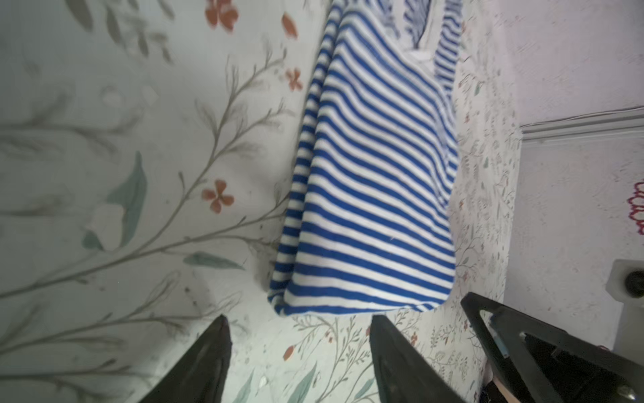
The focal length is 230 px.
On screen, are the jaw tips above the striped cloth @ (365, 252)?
No
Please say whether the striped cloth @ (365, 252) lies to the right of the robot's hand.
Yes
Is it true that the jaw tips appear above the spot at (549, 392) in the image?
Yes
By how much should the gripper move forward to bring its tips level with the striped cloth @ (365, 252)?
0.04 m
